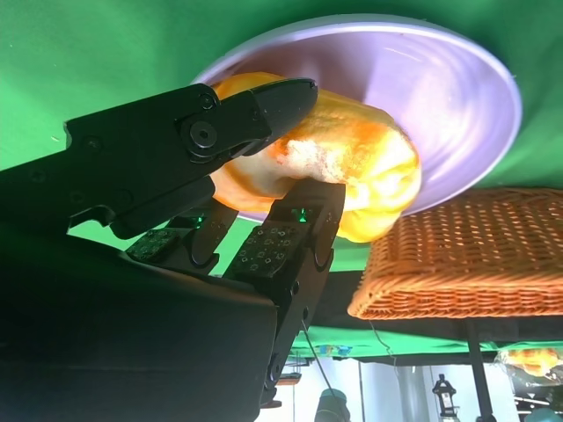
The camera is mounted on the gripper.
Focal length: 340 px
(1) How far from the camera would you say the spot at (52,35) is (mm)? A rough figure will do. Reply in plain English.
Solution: Looks like 143 millimetres.
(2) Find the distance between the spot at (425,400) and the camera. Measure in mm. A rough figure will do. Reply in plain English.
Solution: Looks like 1634 millimetres.
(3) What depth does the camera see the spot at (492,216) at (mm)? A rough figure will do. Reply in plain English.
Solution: Roughly 266 millimetres from the viewpoint.
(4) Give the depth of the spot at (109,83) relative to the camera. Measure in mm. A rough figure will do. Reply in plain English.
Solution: Somewhere near 167 millimetres.
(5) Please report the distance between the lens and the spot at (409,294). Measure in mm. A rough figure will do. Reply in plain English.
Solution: It's roughly 384 millimetres from the lens.
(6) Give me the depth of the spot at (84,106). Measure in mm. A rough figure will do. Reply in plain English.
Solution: I'd say 181 millimetres.
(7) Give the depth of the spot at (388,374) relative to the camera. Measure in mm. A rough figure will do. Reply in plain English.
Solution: The spot at (388,374) sits about 1778 millimetres away.
